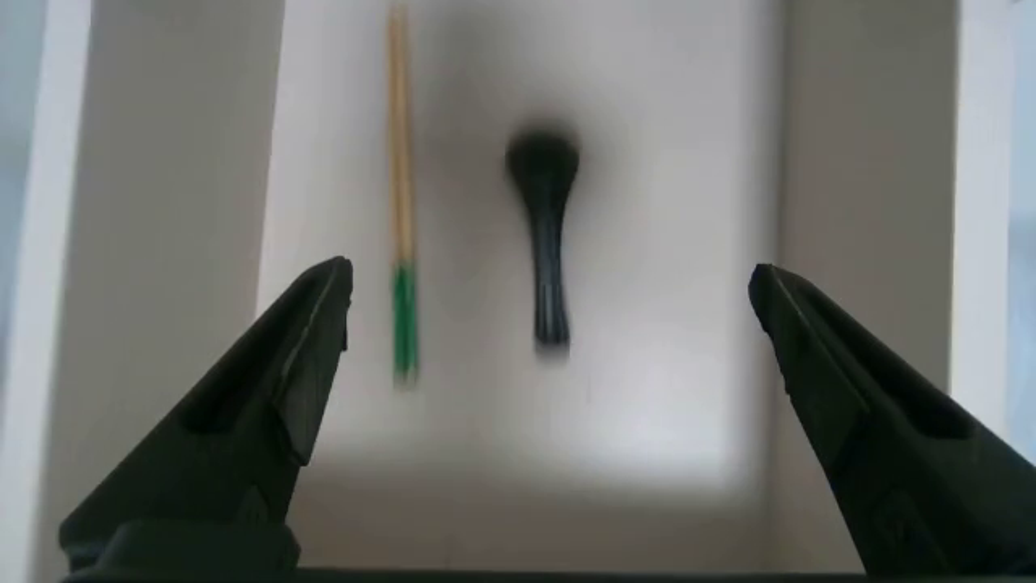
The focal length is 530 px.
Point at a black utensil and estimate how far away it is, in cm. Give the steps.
Position in the image: (541, 153)
Edges: (543, 131), (543, 345)
Apparent span = 345 − 131 = 214 px
Physical span ≈ 11.9 cm
Depth = focal length × physical span / apparent span = 530 × 11.9 / 214 = 29.5 cm
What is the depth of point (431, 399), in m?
0.297
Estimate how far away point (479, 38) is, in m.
0.301
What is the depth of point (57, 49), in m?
0.178
